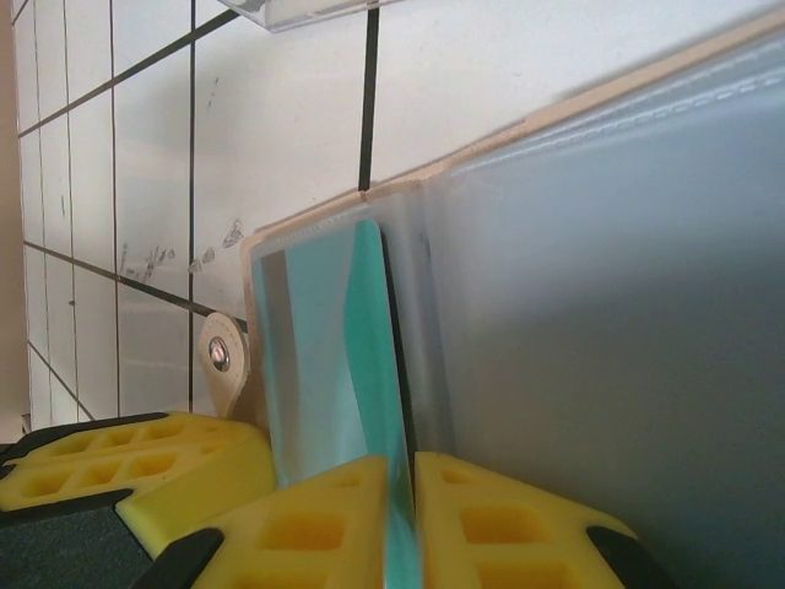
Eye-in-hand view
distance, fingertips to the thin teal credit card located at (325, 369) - 36mm.
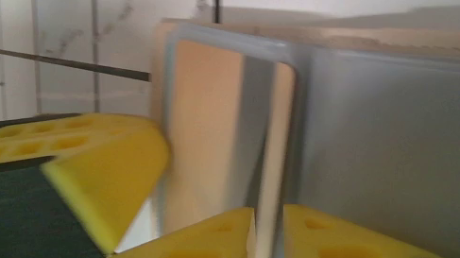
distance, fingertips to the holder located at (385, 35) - 54mm.
